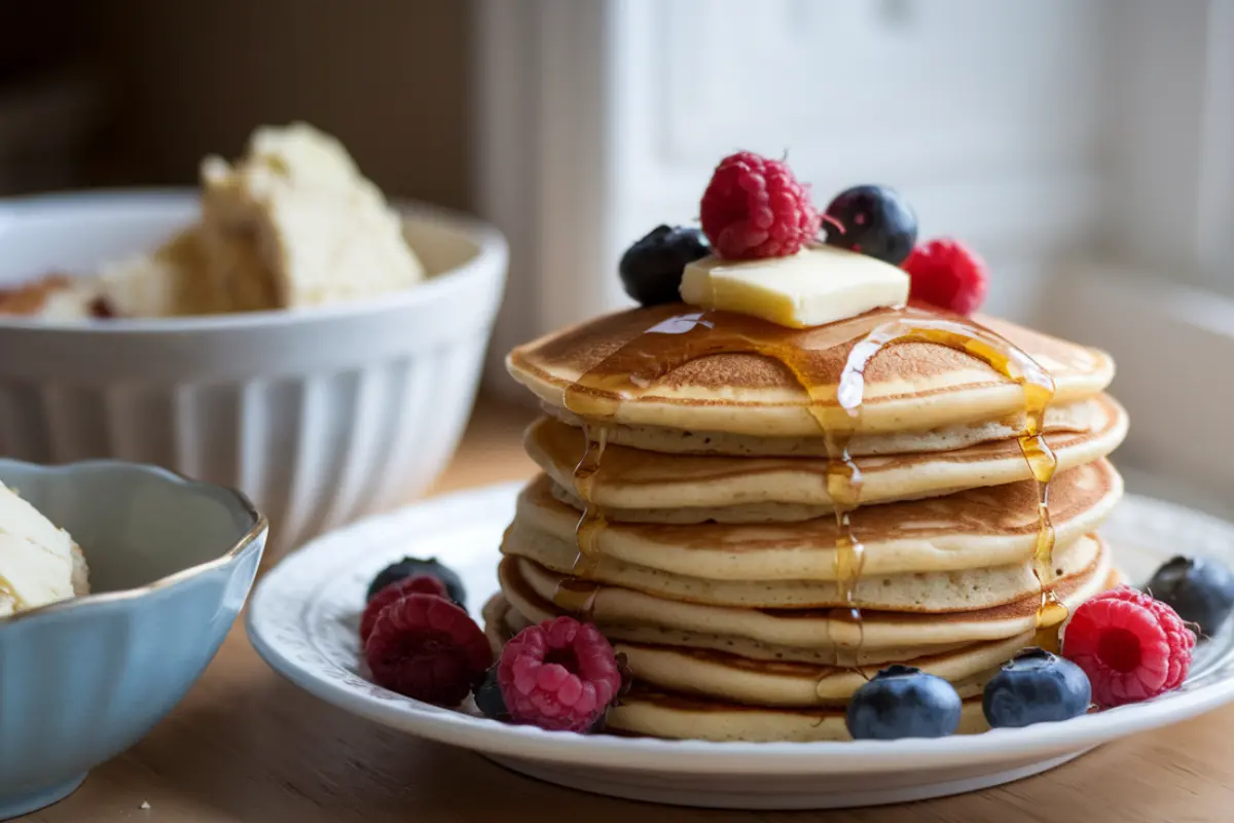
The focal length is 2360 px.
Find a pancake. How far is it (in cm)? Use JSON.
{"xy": [790, 625], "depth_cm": 38.0}
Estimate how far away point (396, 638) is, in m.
0.41
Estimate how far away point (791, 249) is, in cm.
41.7
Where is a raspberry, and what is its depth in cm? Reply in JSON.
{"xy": [1128, 647], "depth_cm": 38.6}
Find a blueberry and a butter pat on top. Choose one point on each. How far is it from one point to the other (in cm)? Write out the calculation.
Blueberry: at (903, 706), depth ≈ 36.6 cm
Butter pat on top: at (795, 285), depth ≈ 40.1 cm
Gap in the image plane ≈ 6.9 cm
Depth gap = 40.1 − 36.6 = 3.5 cm
Distance = √(gap in the image plane² + depth gap²) = √(6.9² + 3.5²) = 7.7 cm
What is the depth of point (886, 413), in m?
0.38
